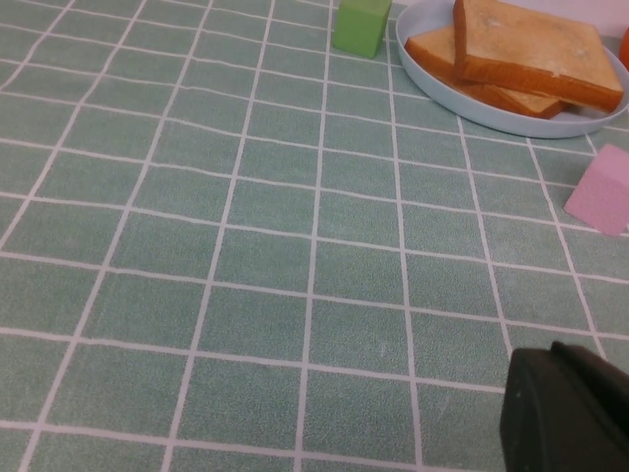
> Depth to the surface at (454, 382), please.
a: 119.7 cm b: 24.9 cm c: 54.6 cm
b
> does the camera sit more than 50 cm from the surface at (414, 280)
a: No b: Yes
a
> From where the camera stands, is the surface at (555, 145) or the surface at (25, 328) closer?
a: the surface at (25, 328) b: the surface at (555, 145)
a
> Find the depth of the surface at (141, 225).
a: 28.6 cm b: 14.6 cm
a
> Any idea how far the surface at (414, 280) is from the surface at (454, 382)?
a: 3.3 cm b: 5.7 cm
b
